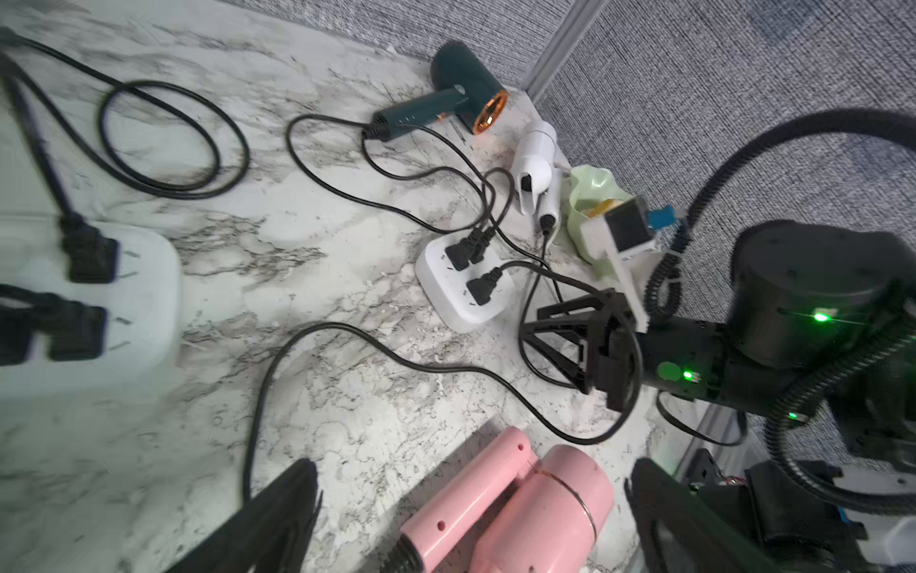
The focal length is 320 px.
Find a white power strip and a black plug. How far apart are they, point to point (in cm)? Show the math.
White power strip: pixel (443, 281), depth ≈ 31.2 cm
Black plug: pixel (90, 249), depth ≈ 17.2 cm
Difference in the image plane ≈ 18.0 cm
Depth difference = 31.2 - 17.2 = 14.0 cm
Total distance = √(difference in the image plane² + depth difference²) = √(18.0² + 14.0²) = 22.8 cm
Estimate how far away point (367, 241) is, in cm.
32.1
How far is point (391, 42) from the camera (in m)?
0.53
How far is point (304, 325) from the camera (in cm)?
25.6
